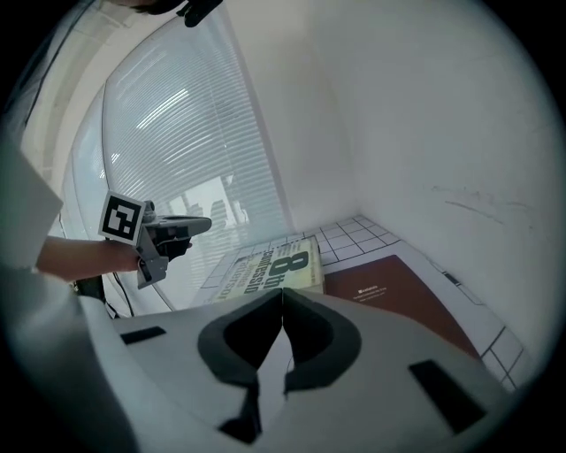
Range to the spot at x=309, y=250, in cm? The spot at x=309, y=250 sits about 27.8 centimeters away.
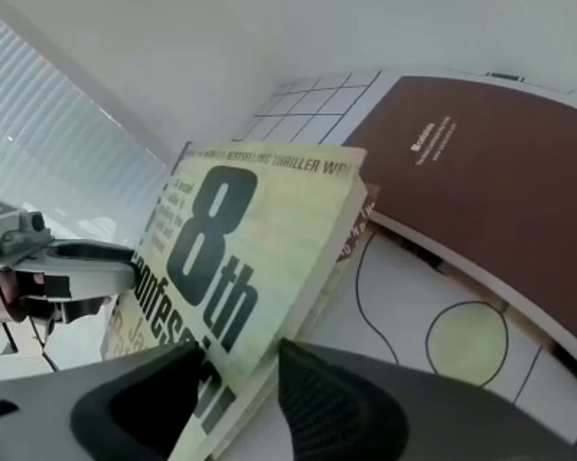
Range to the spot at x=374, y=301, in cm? The spot at x=374, y=301 sits about 13.6 centimeters away.
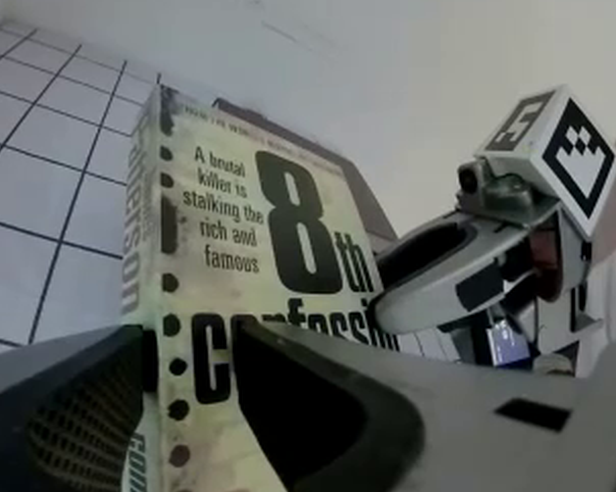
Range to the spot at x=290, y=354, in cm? The spot at x=290, y=354 sits about 8.6 centimeters away.
